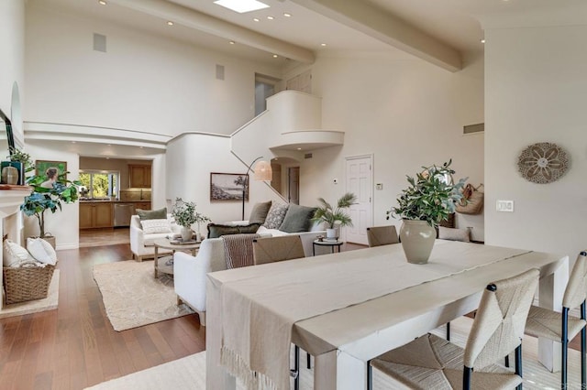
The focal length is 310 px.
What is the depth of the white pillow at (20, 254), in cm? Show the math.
Edges: (3, 261), (35, 261)
True size ≈ 35.3 cm
Size in the image = 35 - 3 = 32 px
Distance = focal length × true size / size in the image = 310 × 35.3 / 32 = 342.0 cm
